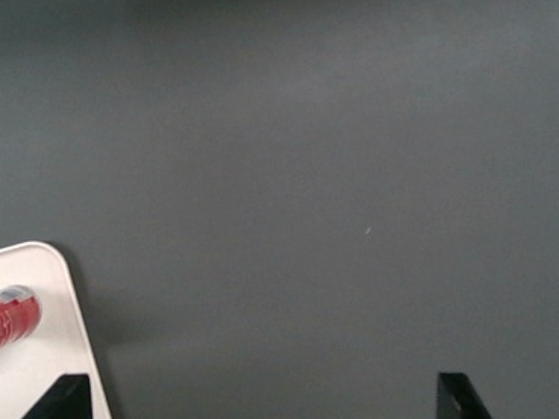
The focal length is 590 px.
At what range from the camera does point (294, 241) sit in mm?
598

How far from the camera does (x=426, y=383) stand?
60.5 centimetres

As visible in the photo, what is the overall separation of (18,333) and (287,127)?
323 mm

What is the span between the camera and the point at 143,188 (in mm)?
596

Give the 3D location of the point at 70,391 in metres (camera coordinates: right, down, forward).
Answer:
(-0.047, 0.041, 0.134)

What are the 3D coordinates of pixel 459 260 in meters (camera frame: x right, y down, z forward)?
(0.185, 0.053, 0.597)

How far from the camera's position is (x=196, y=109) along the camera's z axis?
0.591 m

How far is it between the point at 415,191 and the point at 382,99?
100 millimetres

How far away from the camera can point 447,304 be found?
60.0cm

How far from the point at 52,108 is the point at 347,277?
1.136 feet

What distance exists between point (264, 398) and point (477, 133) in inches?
13.75

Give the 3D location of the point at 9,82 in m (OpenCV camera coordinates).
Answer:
(-0.273, -0.130, 0.592)

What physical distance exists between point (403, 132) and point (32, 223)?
1.276 ft

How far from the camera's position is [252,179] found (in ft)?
1.951

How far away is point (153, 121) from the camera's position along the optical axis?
0.592 meters

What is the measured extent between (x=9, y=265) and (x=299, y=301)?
0.297 m

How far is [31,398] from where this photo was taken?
0.610m

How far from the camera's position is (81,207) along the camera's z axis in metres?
0.598
